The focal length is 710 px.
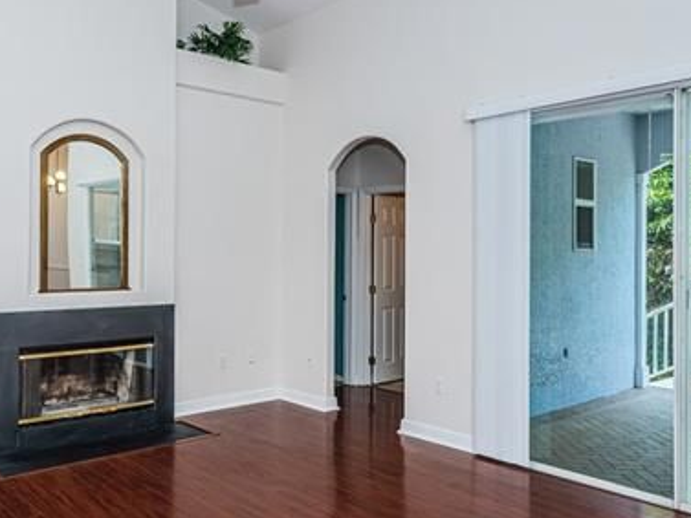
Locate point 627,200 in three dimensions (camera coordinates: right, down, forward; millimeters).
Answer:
(1670, -351, 4416)

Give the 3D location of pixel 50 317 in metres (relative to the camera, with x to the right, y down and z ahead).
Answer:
(-2.06, 0.41, 4.74)

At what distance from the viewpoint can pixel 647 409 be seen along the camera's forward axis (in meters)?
4.35

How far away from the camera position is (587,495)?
167 inches

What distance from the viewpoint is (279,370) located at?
6.61 meters

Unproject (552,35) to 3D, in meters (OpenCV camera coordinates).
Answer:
(1.28, -1.41, 4.59)

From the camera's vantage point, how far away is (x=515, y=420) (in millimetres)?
4831

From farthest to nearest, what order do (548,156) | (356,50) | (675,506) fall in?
(356,50), (548,156), (675,506)

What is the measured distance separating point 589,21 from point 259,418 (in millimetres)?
3811

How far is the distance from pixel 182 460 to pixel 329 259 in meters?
2.22

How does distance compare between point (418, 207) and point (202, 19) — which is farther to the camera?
point (202, 19)

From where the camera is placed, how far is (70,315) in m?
4.85

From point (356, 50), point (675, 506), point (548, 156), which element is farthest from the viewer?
point (356, 50)

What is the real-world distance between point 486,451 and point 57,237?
3391 millimetres

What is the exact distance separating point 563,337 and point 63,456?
3.45m

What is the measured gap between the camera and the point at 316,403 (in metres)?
6.28

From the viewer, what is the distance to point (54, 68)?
491 centimetres

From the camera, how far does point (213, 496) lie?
4.02 m

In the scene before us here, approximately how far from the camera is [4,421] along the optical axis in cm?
454

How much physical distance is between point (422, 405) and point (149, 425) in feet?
6.81

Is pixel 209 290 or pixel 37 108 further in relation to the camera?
pixel 209 290

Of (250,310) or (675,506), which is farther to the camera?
(250,310)

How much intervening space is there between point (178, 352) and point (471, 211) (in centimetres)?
267
